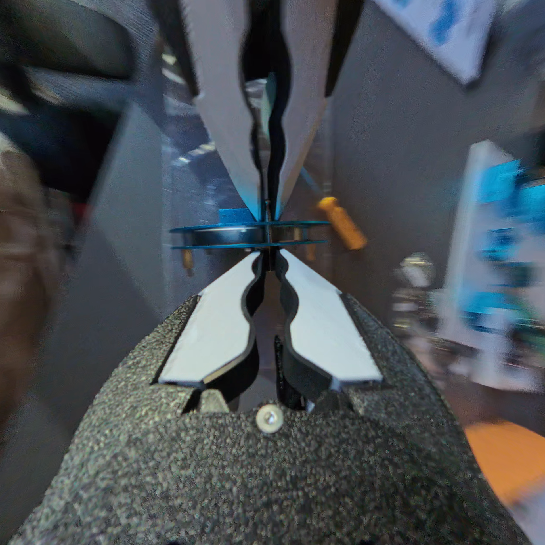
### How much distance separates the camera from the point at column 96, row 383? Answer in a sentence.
Relative to the camera, the point at column 96, row 383 sits at a depth of 20.5 cm.

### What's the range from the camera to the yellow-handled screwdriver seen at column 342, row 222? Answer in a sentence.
Along the camera's viewing axis, the yellow-handled screwdriver seen at column 342, row 222 is 26.5 cm out.

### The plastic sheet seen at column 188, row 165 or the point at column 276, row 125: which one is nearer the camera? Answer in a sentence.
Comparing the plastic sheet seen at column 188, row 165 with the point at column 276, row 125, the nearer to the camera is the point at column 276, row 125.

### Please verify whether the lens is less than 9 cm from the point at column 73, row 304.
Nope.

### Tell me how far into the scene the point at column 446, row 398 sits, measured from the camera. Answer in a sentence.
Measured from the camera, the point at column 446, row 398 is 33.1 cm away.

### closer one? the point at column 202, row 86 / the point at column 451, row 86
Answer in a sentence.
The point at column 202, row 86 and the point at column 451, row 86 differ in depth, and the closer of them is the point at column 202, row 86.

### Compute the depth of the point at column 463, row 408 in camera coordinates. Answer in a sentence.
Along the camera's viewing axis, the point at column 463, row 408 is 34.2 cm out.

